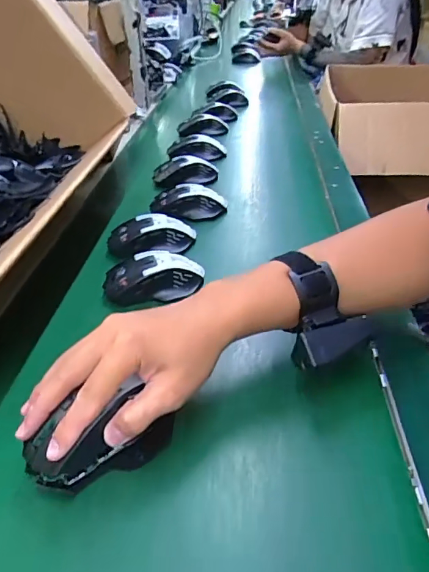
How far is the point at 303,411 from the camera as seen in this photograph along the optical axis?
1.328 feet

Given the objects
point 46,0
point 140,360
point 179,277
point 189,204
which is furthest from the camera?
point 46,0

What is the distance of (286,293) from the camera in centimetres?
36.9

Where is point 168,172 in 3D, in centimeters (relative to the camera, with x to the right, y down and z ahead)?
(-7.8, -19.6, 76.1)

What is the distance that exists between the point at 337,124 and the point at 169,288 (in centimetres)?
69.5

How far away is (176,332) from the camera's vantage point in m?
0.325

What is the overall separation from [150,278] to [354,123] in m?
0.735

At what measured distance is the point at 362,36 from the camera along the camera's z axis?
4.720 feet

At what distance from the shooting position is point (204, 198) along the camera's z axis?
66.5cm

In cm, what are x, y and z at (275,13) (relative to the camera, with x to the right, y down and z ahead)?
(33.5, -149.8, 243.8)

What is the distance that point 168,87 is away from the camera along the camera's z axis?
1.420m

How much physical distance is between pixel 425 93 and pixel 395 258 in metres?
1.186

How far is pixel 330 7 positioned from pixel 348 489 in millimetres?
1728

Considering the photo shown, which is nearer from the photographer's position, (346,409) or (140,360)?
(140,360)

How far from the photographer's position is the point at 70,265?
0.853m

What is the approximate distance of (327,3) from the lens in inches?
63.71

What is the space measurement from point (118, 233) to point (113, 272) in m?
0.088

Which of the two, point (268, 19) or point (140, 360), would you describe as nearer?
point (140, 360)

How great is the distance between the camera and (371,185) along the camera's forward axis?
0.933 meters

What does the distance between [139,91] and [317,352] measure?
42.20 inches

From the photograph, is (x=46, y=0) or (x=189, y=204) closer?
(x=189, y=204)

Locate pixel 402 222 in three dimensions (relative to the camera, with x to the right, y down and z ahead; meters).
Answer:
(0.169, -0.057, 0.398)

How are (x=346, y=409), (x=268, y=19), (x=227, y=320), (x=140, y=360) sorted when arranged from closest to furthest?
(x=140, y=360) < (x=227, y=320) < (x=346, y=409) < (x=268, y=19)
